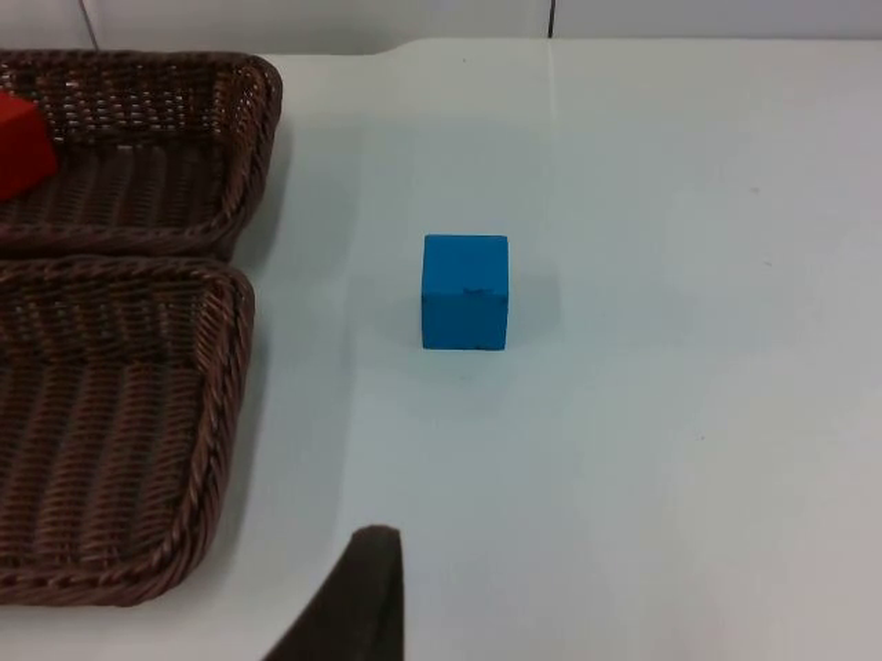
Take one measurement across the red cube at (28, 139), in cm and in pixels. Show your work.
Actual size ≈ 5.6 cm
Edge pixels: (28, 102), (28, 187)
Size in pixels = 187 − 102 = 85 px
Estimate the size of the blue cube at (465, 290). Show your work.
Actual size ≈ 6.6 cm
Edge pixels: (465, 236), (465, 349)
Size in pixels = 349 − 236 = 113 px
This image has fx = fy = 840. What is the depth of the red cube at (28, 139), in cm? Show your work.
Depth = focal length × actual size ÷ size in pixels = 840 × 5.6 ÷ 85 = 55.3 cm
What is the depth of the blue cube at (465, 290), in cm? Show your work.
Depth = focal length × actual size ÷ size in pixels = 840 × 6.6 ÷ 113 = 49.1 cm
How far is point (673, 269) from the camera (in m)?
0.541
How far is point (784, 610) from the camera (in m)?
0.395
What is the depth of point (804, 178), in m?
0.599
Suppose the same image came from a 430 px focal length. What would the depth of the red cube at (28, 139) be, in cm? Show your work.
Depth = focal length × actual size ÷ size in pixels = 430 × 5.6 ÷ 85 = 28.3 cm
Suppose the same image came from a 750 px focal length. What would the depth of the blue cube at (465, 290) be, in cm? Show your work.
Depth = focal length × actual size ÷ size in pixels = 750 × 6.6 ÷ 113 = 43.8 cm
